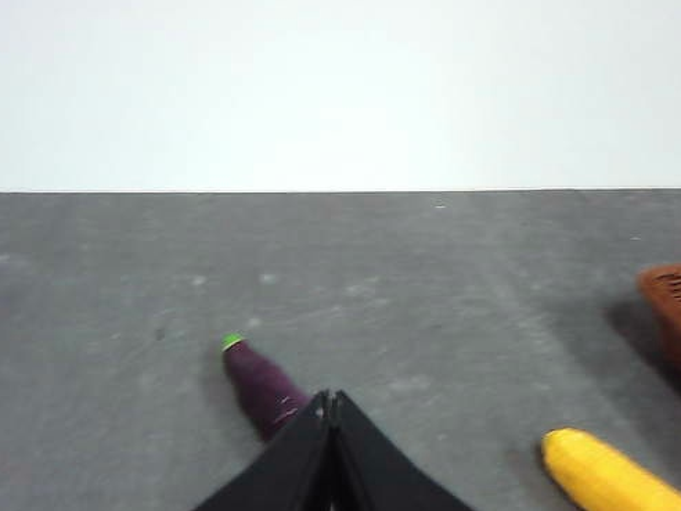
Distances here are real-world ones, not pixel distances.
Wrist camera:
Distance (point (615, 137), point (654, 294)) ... 0.331m.
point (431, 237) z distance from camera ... 0.680m.
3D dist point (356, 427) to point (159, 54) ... 0.625m.
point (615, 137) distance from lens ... 0.789m.
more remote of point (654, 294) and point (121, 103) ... Point (121, 103).
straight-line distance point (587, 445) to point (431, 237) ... 0.328m.
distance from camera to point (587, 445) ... 0.387m.
